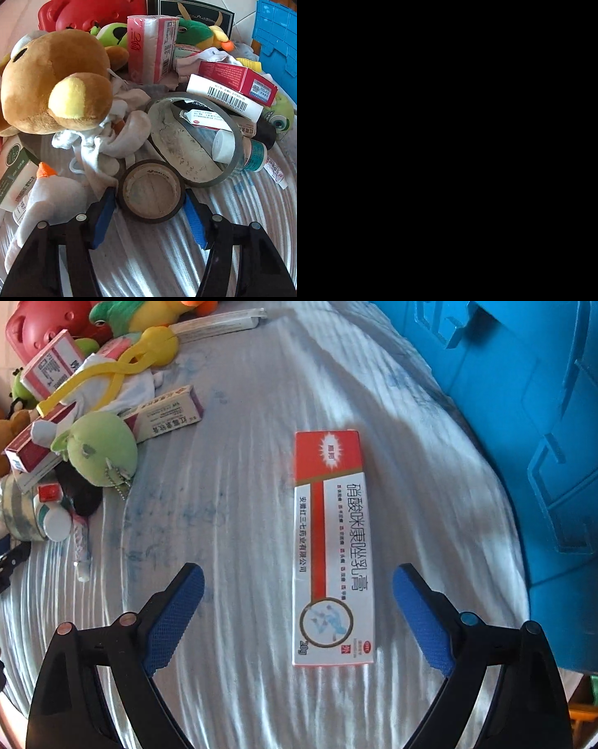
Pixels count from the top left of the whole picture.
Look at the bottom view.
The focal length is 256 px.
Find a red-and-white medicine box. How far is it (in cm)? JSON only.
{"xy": [332, 542], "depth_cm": 12.6}
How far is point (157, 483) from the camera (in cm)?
17.5
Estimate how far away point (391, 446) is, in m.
0.164
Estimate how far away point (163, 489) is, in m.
0.172
